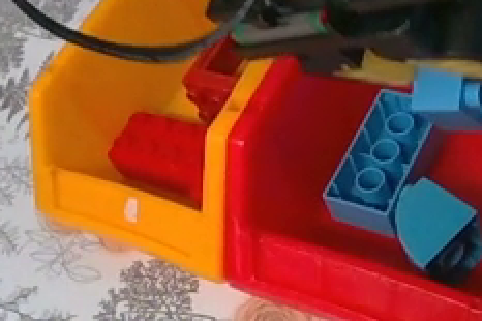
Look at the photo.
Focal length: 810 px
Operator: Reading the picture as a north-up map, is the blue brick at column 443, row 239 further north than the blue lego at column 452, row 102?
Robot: no
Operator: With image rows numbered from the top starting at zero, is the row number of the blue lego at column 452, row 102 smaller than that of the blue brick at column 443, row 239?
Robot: yes
